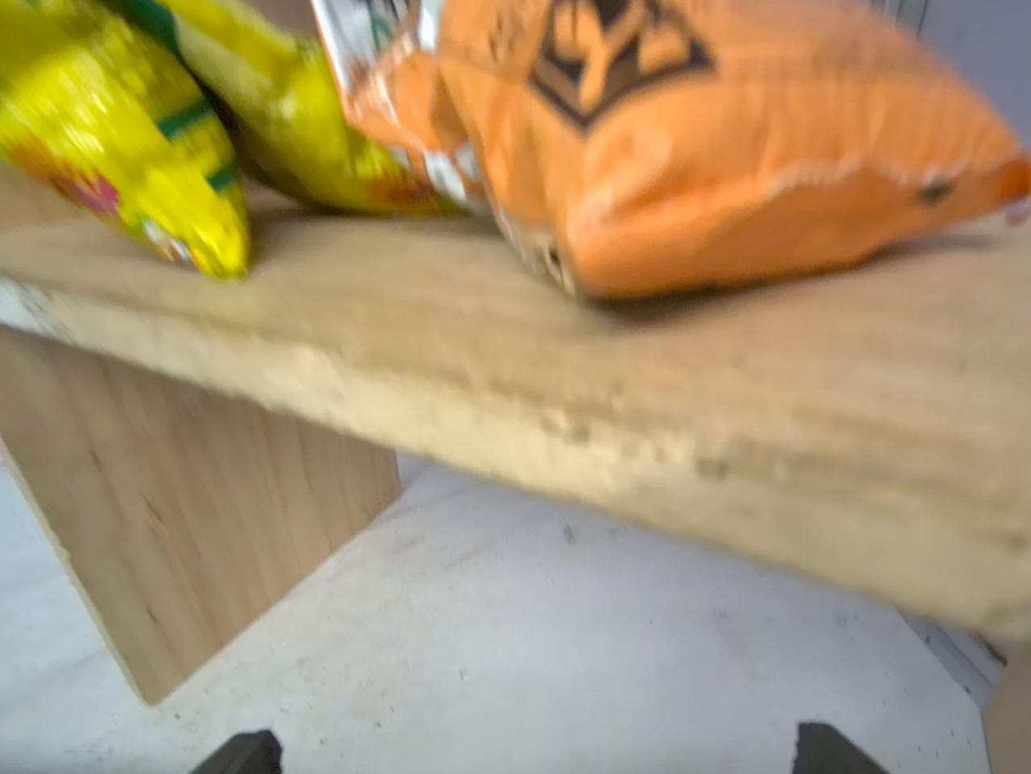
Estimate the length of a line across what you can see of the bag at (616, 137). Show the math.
True span ≈ 14.9 cm
Edges: (373, 137), (1014, 137)
Span in the image = 1014 − 373 = 641 px
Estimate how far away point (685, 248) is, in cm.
8.1
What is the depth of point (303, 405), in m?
0.098
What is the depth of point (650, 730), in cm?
27.1
